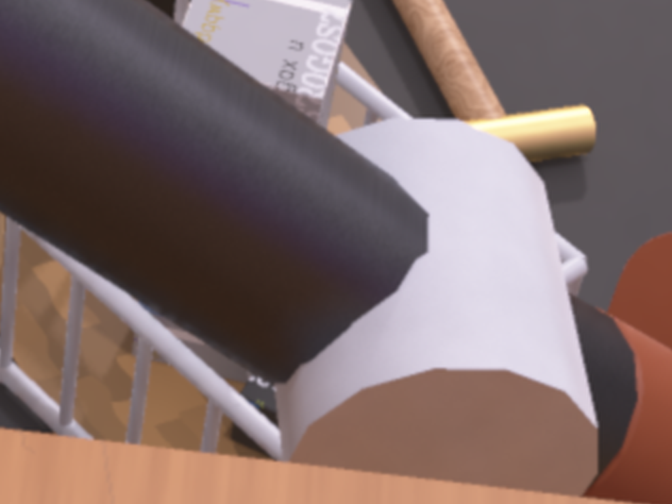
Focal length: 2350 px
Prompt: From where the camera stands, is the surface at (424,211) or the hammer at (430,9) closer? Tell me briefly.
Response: That's the surface at (424,211).

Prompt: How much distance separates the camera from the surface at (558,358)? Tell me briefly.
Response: Around 69.8 cm.

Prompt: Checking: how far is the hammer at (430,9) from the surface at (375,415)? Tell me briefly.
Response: About 67.6 cm.

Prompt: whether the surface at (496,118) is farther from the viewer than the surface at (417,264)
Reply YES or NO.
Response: YES.

